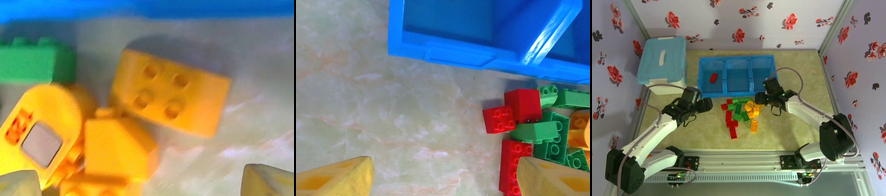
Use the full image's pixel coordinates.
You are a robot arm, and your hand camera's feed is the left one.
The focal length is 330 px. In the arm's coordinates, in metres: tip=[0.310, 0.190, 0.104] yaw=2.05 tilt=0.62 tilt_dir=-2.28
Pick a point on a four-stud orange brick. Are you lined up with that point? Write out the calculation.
Four-stud orange brick: pixel (170, 92)
Going straight down, the gripper lands at: (182, 141)
Offset right in the image: about -0.002 m
Offset up in the image: about 0.027 m
Image right, in the arm's axes = (cos(yaw), sin(yaw)) = (cos(2.05), sin(2.05)) = (-0.461, 0.887)
Image up, in the arm's axes = (-sin(yaw), cos(yaw)) = (-0.887, -0.461)
Move = offset right * image right + offset up * image up = -0.002 * (-0.461, 0.887) + 0.027 * (-0.887, -0.461) = (-0.023, -0.014) m
New position = tip + move = (0.310, 0.190) + (-0.023, -0.014) = (0.287, 0.176) m
Distance to move = sqrt((-0.023)^2 + (-0.014)^2) = 0.027 m
Lined up (within 0.02 m)? 0.027 >= 0.02, so no
